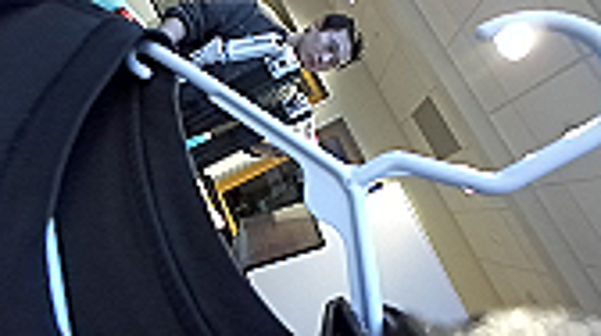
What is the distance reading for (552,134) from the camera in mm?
2085

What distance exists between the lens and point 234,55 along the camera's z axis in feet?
2.924

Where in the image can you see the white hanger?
(348,191)

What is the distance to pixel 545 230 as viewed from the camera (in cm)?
244.6

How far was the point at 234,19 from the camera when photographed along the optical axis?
105.8 centimetres

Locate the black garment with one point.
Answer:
(98, 205)

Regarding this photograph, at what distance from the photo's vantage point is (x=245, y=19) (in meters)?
1.072

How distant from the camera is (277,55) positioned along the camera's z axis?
927 millimetres

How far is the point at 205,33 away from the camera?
1056mm
